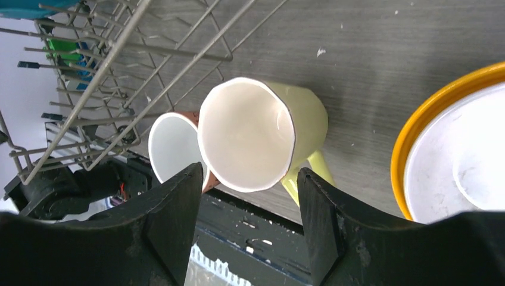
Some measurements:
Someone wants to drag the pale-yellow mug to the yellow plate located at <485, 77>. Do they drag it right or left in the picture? right
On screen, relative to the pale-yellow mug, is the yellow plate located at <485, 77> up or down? up
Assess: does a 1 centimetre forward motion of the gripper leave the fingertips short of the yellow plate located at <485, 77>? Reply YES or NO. YES
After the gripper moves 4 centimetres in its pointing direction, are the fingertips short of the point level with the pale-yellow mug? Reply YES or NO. YES
